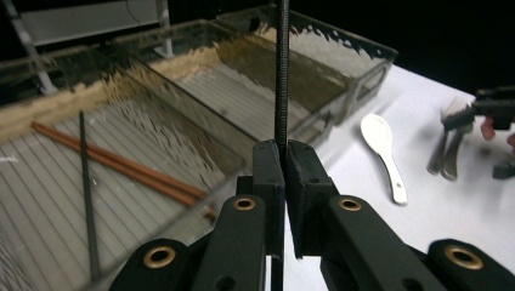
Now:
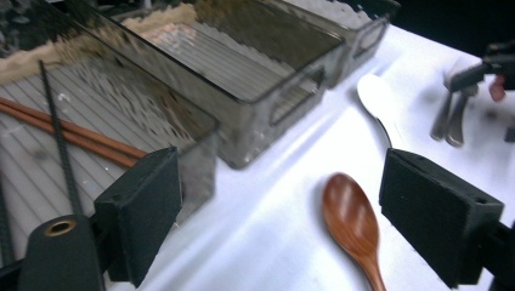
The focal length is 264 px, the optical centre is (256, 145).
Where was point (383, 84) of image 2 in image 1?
[383, 123]
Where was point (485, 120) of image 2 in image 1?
[479, 156]
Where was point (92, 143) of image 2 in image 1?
[135, 172]
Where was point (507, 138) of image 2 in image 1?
[493, 175]
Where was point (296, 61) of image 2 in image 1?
[307, 100]
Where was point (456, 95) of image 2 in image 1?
[451, 133]
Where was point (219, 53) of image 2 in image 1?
[238, 93]
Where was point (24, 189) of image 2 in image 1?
[83, 210]
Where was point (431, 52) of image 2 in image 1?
[430, 91]
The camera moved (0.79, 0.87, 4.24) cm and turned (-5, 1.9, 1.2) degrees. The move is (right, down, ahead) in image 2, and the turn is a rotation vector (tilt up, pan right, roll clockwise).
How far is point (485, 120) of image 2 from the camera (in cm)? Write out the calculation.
Match in image 1: (479, 156)
Lens distortion: small
Corrected for the turn = (479, 156) rotated by (5, -1.9, -1.2) degrees = (465, 128)
Shift in x = 465 - 485 = -20 px
Pixels from centre = 465 - 256 = 209 px
Depth = (focal length × move right - pixels from centre × move ahead) / shift = (264 × 0.79 - 209 × 4.24) / (-20) = (208.56 - 886.16) / (-20) = -677.6 / (-20) = 33.9 cm
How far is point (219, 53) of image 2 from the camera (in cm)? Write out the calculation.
Match in image 1: (238, 93)
Lens distortion: small
Corrected for the turn = (238, 93) rotated by (5, -1.9, -1.2) degrees = (227, 69)
Shift in y = 69 - 53 = 16 px
Pixels from centre = 69 - 145 = -76 px
Depth = (focal length × move down - pixels from centre × move ahead) / shift = (264 × 0.87 - (-76) × 4.24) / 16 = (229.68 - (-322.24)) / 16 = 551.92 / 16 = 34.5 cm
